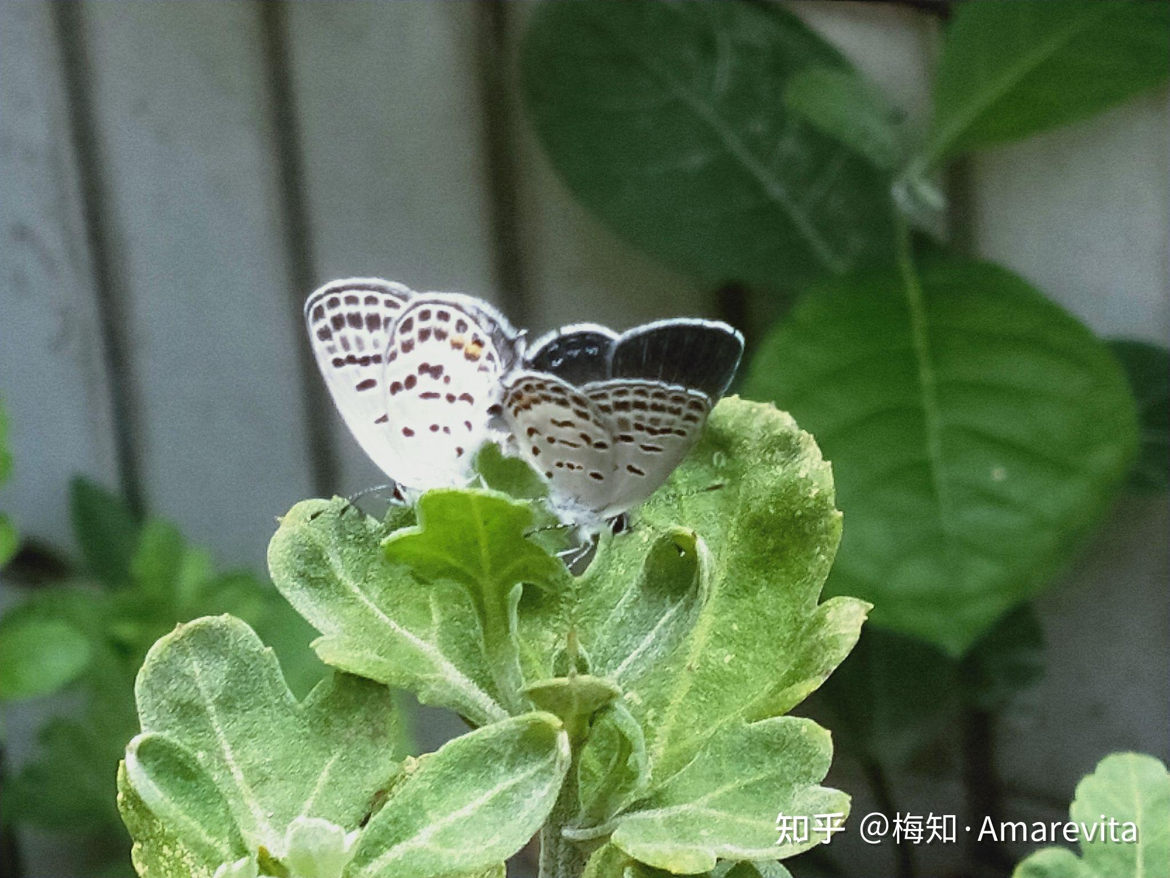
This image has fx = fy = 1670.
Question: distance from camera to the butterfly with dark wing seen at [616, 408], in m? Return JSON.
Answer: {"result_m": 0.101}

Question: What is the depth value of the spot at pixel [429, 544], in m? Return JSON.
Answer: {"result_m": 0.089}

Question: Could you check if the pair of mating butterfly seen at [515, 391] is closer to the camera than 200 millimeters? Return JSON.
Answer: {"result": true}

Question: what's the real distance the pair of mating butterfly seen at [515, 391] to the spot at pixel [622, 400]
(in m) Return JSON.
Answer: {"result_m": 0.007}

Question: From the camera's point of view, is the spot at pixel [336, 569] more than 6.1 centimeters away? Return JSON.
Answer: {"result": true}

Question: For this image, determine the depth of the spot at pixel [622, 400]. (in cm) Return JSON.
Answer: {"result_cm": 10.0}

